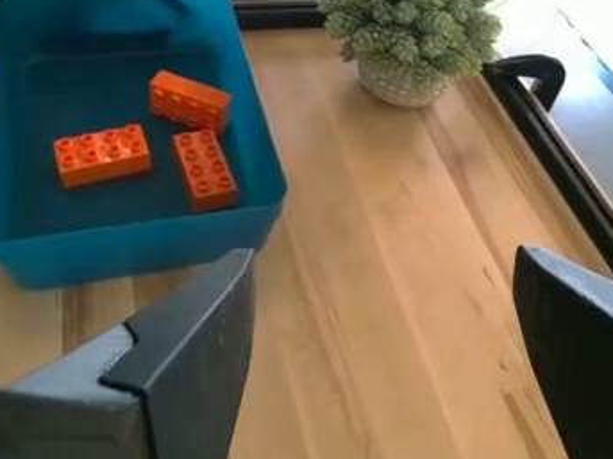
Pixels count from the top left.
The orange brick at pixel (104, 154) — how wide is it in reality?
3.7 centimetres
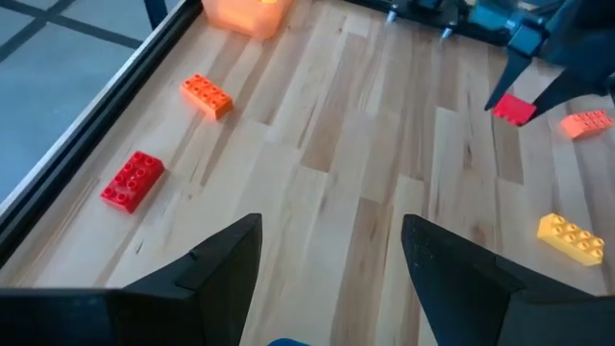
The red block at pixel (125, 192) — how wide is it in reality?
3.6 centimetres
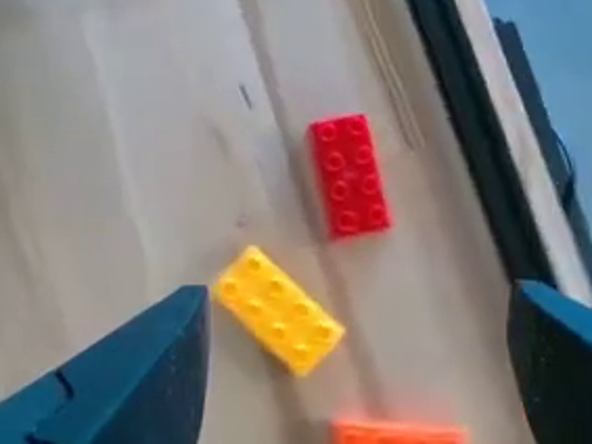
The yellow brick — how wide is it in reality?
3.3 centimetres
